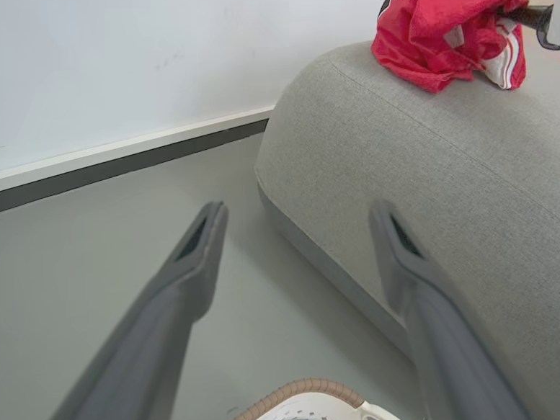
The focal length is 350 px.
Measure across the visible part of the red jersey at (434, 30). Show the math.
Physical span ~ 16.9 cm
Edge pixels: (377, 29), (522, 34)
Span in the image = sqrt((522 - 377)**2 + (34 - 29)**2) = 145 px
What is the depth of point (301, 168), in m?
0.470
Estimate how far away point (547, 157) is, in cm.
36.2
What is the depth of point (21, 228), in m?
0.494
